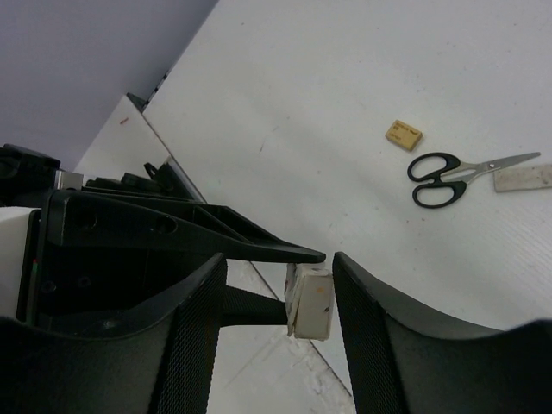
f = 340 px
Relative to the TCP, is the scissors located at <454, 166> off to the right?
Yes
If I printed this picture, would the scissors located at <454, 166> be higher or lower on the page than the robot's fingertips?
Higher
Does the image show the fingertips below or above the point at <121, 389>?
Above
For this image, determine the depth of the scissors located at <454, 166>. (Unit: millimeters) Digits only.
342
